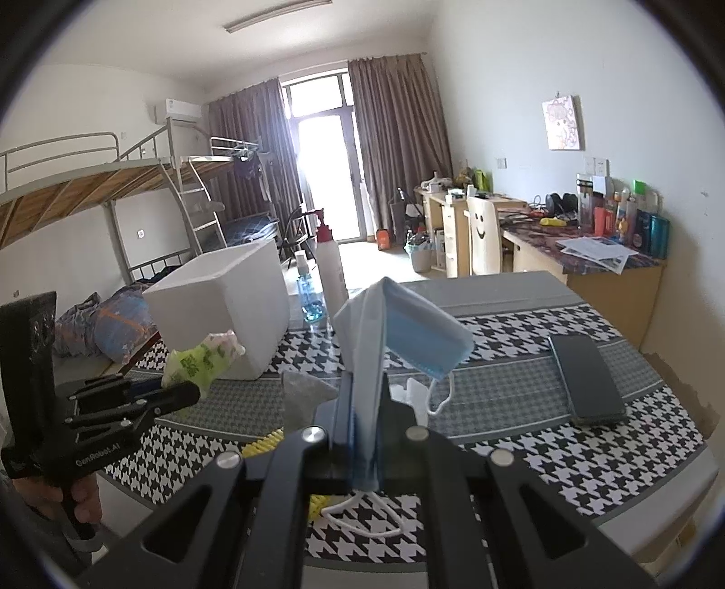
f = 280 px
**I need to know which of the point at (460,260) and the point at (355,513) is farther from the camera.**
the point at (460,260)

**Which one is more distant from the lens: the point at (364,487) or the point at (309,320)?**
the point at (309,320)

**Compute the depth of the point at (236,394) in camera coordinates. Use centimeters.**
approximately 34.7 centimeters

**Compute the depth of the point at (244,247) in camera coordinates. Use centimeters.**
approximately 44.5 centimeters

